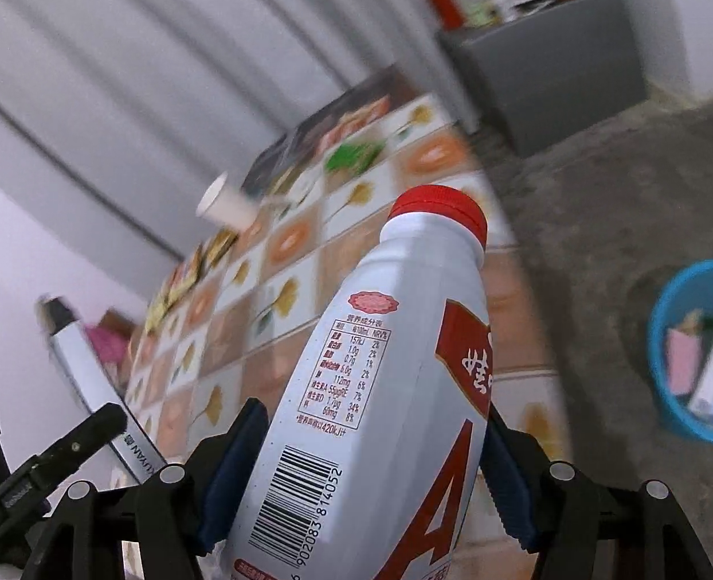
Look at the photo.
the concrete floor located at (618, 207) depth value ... 63.1 cm
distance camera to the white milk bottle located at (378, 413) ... 7.3 cm
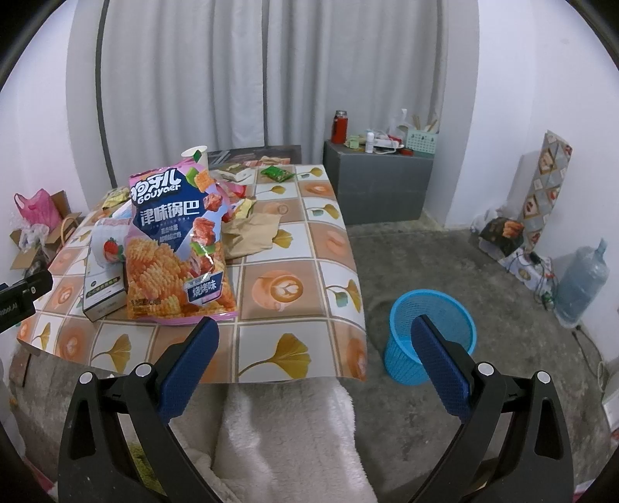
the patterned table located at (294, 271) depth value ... 30.0 cm
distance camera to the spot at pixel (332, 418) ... 25.3 cm
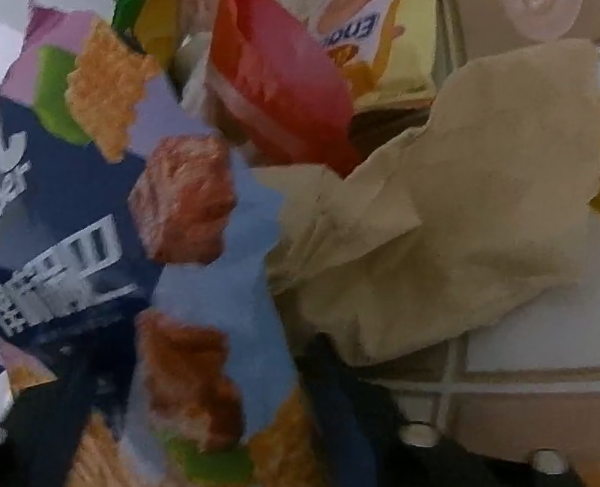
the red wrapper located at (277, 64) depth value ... 14.3 cm
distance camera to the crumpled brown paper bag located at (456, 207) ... 12.1 cm
